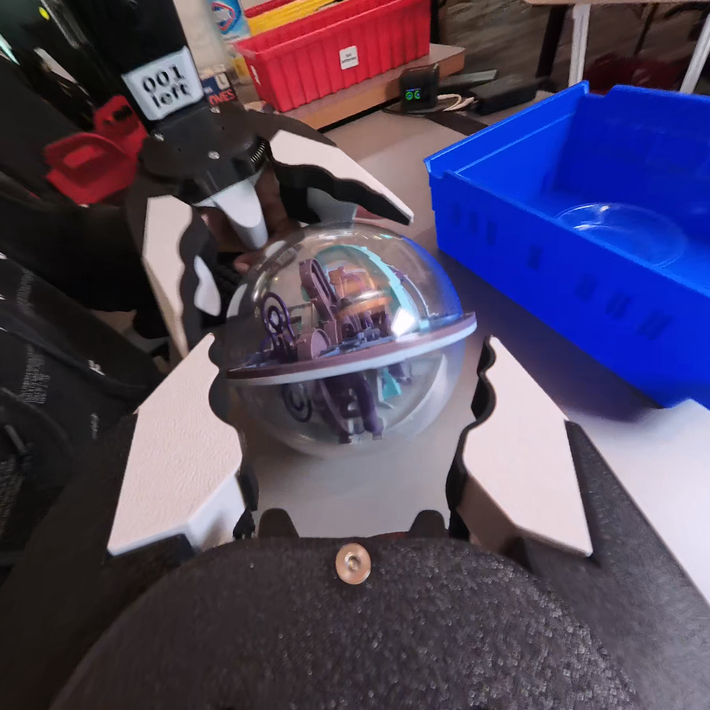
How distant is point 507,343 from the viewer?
0.901 feet

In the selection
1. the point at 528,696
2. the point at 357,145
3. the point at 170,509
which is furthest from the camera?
the point at 357,145

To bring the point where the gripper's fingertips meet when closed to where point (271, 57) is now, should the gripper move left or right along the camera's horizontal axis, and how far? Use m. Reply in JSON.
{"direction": "left", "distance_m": 0.168}

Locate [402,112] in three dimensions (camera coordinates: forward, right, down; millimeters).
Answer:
(637, 101, -519)

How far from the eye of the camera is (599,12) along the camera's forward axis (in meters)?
2.801

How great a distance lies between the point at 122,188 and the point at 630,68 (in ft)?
8.567

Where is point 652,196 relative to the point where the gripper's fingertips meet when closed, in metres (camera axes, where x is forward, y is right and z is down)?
(0.159, 0.311, -0.151)

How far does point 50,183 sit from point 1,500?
113.8cm

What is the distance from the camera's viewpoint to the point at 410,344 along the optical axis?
11.5 centimetres

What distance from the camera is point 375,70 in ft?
2.243

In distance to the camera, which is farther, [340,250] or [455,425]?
[455,425]

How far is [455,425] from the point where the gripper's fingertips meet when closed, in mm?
140

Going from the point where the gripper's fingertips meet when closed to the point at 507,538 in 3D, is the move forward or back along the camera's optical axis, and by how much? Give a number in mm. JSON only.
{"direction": "back", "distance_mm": 91}

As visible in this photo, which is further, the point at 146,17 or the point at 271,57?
the point at 271,57

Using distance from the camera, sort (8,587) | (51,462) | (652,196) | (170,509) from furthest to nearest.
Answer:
(652,196)
(51,462)
(8,587)
(170,509)

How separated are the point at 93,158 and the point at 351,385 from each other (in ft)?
3.730

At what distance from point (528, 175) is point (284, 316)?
38.6cm

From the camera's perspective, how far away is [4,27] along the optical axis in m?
3.534

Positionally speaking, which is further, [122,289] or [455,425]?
[122,289]

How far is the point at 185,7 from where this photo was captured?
0.797 metres

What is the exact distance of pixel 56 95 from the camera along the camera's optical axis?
2841mm

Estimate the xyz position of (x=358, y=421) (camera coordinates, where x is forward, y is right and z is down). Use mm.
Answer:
(133, 1, 30)

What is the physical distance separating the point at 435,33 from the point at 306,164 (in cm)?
374.0

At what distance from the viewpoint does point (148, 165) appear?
0.178 metres

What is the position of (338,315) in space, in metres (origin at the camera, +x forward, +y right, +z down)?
(0.135, -0.007, -0.018)

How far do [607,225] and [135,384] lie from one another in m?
0.508

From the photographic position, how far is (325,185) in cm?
18.6
